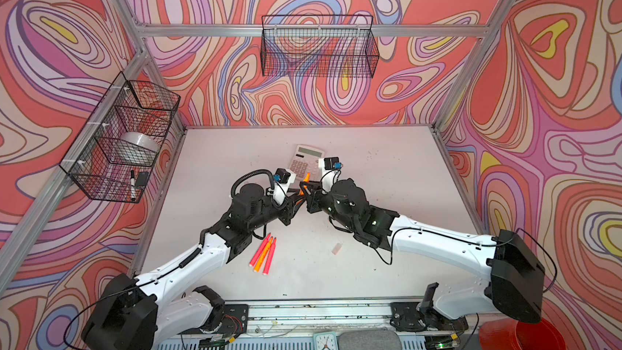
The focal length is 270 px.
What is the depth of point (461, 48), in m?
1.005
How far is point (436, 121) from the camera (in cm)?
127.1
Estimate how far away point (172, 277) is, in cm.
46.3
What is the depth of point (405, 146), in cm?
118.5
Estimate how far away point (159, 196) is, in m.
1.048
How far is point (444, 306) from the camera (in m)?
0.608
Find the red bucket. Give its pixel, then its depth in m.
(543, 336), 0.622 m
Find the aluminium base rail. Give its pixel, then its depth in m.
(287, 330), 0.735 m
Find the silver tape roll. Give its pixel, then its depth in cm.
(134, 148), 71.0 cm
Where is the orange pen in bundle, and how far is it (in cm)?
(267, 246), 86.9 cm
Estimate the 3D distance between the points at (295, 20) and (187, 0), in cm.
35.4
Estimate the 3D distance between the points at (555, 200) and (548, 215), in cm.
4.5
